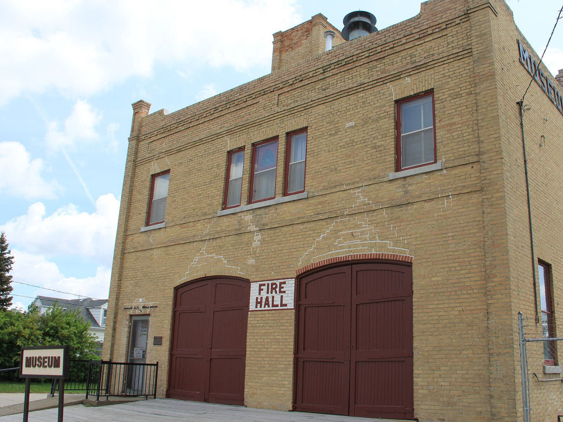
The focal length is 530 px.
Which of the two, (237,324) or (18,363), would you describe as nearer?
(237,324)

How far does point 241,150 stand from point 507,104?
267 inches

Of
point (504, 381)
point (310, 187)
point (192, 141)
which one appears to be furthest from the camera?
point (192, 141)

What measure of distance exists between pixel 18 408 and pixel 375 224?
9387mm

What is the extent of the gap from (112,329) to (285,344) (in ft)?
20.9

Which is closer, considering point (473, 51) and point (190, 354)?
point (473, 51)

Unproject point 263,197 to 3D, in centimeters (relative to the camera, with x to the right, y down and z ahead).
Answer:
(-46, -33, 1323)

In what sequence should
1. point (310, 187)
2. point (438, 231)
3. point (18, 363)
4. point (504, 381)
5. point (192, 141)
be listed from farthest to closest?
point (18, 363)
point (192, 141)
point (310, 187)
point (438, 231)
point (504, 381)

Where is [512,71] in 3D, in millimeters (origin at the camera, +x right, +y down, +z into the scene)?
(4650, -2815, 10662)

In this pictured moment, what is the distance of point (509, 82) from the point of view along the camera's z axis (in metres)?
10.4

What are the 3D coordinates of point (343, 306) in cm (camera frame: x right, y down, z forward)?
(127, 196, 1083)

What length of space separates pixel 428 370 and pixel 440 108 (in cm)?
498

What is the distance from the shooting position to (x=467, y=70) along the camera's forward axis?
10.3 m

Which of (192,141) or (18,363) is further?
(18,363)

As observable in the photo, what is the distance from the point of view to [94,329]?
45007 mm

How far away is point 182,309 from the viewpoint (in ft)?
45.9

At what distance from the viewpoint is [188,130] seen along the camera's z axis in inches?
612

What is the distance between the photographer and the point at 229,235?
43.7 feet

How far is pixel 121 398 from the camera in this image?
13.4 meters

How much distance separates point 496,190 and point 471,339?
102 inches

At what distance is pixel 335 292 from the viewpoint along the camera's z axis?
36.2 feet

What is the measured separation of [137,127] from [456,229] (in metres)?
11.4

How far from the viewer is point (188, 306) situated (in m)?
13.9
